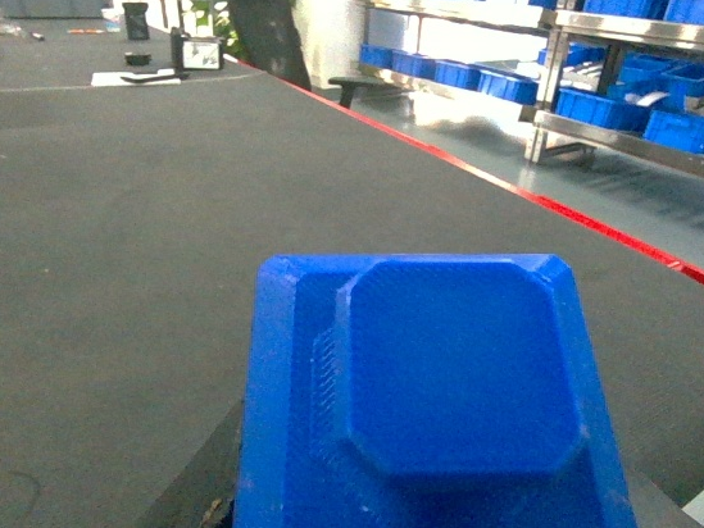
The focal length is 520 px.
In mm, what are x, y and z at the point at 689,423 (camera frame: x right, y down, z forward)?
(262, 124, 395)

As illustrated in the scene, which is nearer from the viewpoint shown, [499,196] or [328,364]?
[328,364]

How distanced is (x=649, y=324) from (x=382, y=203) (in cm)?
37.3

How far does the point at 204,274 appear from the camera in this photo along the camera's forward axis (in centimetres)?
54.5

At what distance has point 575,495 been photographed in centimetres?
6.3

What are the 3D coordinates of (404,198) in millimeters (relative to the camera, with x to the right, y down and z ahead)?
(77, -96, 761)

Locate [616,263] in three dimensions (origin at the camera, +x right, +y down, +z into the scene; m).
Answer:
(0.312, -0.001, 0.608)

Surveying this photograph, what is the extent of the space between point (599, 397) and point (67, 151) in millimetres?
969

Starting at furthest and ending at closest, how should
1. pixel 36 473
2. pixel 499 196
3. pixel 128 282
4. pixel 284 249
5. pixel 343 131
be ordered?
pixel 343 131
pixel 499 196
pixel 284 249
pixel 128 282
pixel 36 473

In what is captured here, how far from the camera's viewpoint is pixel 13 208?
2.192ft

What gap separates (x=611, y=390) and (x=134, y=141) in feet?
2.81

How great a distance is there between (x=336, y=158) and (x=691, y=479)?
0.69 meters

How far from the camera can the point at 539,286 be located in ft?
0.22

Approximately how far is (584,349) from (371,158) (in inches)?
33.97

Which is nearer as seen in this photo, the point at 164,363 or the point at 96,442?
the point at 96,442

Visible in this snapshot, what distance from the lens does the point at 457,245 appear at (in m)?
0.63

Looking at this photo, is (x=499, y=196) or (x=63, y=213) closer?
(x=63, y=213)

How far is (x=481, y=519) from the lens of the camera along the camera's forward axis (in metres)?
0.06

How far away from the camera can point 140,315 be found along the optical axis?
0.48 m

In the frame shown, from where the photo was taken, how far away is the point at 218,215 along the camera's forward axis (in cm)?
67.7

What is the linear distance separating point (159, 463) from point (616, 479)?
328mm

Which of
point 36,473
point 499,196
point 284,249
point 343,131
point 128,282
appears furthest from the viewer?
point 343,131

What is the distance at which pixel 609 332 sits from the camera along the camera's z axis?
0.48m
